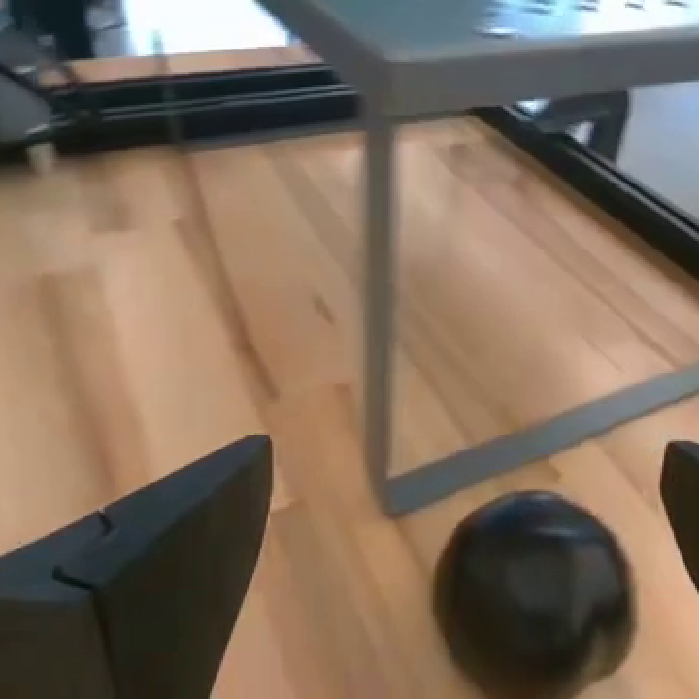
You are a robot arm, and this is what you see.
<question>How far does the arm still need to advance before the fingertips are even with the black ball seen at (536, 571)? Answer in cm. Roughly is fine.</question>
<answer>~4 centimetres</answer>
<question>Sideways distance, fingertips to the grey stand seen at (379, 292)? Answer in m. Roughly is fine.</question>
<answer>Left by 0.02 metres</answer>
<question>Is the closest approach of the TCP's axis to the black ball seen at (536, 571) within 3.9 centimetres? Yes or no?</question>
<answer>No</answer>
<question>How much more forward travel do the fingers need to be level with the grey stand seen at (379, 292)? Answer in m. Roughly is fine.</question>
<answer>~0.06 metres</answer>
